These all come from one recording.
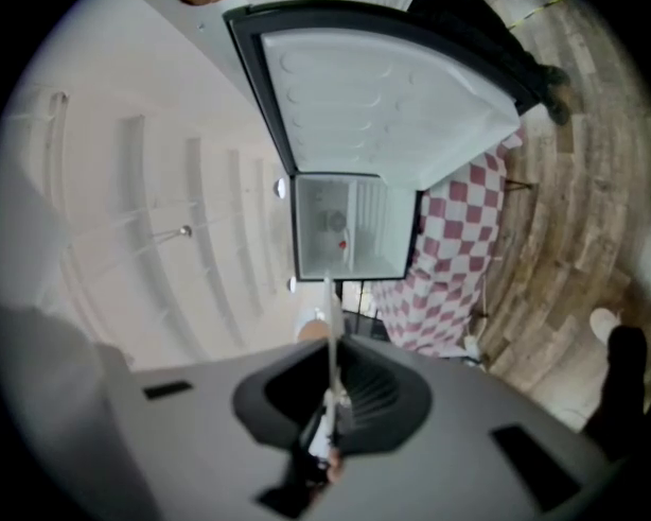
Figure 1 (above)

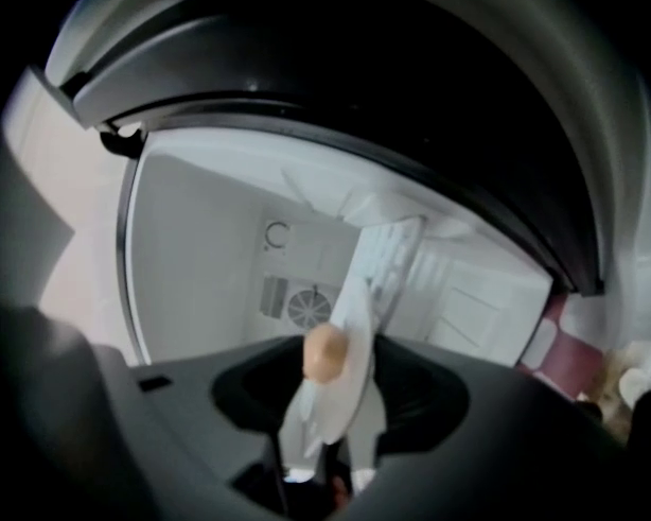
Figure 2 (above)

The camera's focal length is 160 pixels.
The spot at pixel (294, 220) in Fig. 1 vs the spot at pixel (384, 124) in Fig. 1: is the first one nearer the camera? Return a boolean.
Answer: false
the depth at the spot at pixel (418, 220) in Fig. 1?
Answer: about 55.2 cm
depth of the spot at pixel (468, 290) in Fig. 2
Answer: about 21.3 cm
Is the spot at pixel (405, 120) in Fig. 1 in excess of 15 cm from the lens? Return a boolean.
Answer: true
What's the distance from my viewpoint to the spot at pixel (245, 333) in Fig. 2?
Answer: about 31.7 cm
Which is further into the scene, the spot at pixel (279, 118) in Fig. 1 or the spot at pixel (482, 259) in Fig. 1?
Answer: the spot at pixel (482, 259) in Fig. 1
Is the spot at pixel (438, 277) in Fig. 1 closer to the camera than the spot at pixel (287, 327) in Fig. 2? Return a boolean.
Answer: false
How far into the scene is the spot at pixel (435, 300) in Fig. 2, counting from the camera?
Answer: about 28.6 cm
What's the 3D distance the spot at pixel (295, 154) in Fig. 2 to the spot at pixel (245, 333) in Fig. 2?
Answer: about 36.5 cm
